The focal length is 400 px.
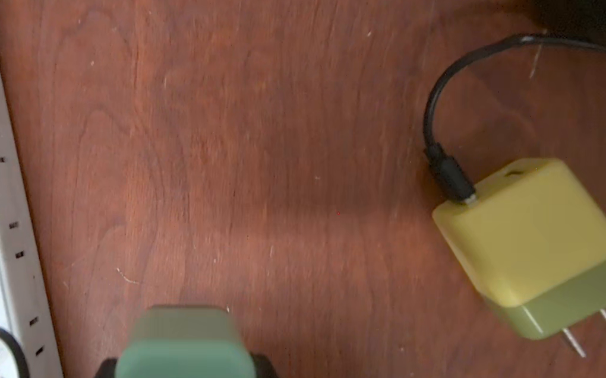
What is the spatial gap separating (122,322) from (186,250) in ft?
0.149

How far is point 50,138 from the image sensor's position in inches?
6.60

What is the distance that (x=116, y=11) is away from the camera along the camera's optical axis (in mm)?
165

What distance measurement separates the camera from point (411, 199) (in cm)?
17.9

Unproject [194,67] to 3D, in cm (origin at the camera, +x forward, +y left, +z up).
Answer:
(16.9, 4.8, 5.0)

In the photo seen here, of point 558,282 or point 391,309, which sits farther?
point 391,309

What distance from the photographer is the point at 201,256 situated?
0.176m

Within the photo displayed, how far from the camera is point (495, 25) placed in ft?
0.575

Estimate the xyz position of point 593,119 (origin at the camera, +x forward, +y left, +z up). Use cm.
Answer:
(18.1, -10.2, 2.5)

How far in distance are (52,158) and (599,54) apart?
0.226 meters

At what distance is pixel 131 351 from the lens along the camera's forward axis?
2.75 inches

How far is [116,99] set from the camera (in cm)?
16.8

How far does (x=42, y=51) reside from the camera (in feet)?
0.538

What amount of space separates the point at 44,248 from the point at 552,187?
0.205 metres

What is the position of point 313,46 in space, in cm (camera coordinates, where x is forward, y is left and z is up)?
(17.1, -0.3, 5.6)

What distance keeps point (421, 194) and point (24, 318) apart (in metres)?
0.174

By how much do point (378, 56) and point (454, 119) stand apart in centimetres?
3.7

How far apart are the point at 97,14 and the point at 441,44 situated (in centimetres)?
14.8

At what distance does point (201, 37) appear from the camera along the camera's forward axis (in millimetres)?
168
